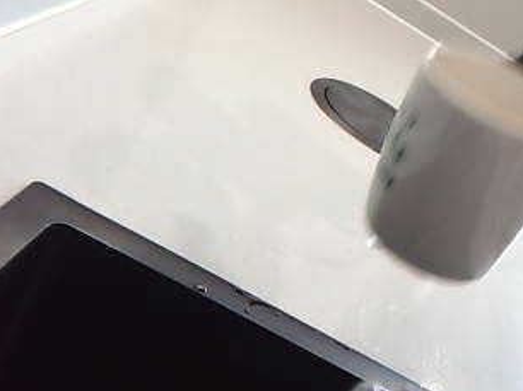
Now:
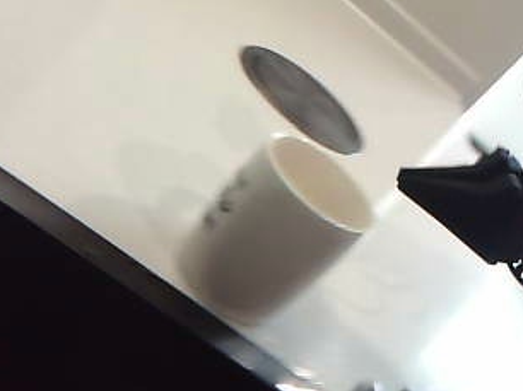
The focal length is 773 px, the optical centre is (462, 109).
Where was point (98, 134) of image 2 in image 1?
[191, 182]
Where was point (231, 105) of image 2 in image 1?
[310, 137]
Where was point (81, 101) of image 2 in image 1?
[172, 155]
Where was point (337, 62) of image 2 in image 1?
[406, 81]
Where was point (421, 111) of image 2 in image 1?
hidden
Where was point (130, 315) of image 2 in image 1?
[242, 346]
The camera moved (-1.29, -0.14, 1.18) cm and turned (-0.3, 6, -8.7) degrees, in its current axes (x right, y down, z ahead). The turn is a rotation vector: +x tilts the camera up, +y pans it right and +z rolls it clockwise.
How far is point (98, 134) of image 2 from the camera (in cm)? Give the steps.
In image 1: (191, 182)
Lens distortion: small
Corrected for the turn = (191, 182) rotated by (0.3, -6, 8.7) degrees = (89, 131)
Parallax in x = 89 − 98 = -9 px, too small to triangulate
Estimated depth ≈ 52.1 cm
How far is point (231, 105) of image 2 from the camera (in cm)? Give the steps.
In image 1: (310, 137)
Lens distortion: small
Corrected for the turn = (310, 137) rotated by (0.3, -6, 8.7) degrees = (222, 103)
Parallax in x = 222 − 231 = -9 px, too small to triangulate
Estimated depth ≈ 71.5 cm
